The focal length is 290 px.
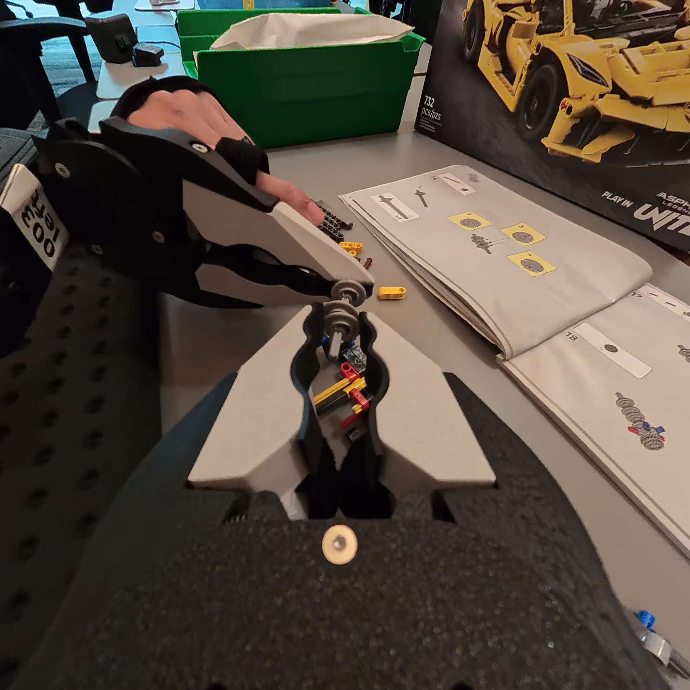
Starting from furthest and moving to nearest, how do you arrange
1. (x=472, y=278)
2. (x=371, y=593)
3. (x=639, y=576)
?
(x=472, y=278), (x=639, y=576), (x=371, y=593)

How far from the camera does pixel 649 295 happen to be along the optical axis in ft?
0.862

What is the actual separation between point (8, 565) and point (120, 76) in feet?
2.552

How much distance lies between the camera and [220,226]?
142 mm

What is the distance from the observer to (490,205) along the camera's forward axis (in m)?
0.342

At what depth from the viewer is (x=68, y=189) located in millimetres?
135

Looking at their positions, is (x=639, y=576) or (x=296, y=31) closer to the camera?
(x=639, y=576)

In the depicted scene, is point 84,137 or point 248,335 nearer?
point 84,137

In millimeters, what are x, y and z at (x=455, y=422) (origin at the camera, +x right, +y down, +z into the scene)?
(30, 21, 77)

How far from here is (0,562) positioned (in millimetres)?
129

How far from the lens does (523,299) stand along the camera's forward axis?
0.239m

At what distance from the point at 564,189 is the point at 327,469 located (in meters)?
0.423

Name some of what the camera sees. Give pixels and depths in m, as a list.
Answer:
- table (440, 347): 0.230 m
- axle (341, 317): 0.141 m

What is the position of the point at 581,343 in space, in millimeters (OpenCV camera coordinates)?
(188, -1, 230)

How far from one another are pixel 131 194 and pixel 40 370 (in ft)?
0.444

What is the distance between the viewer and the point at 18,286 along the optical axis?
115mm

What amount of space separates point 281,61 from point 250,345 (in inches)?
13.30

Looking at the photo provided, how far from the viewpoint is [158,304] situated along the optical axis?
0.797 feet
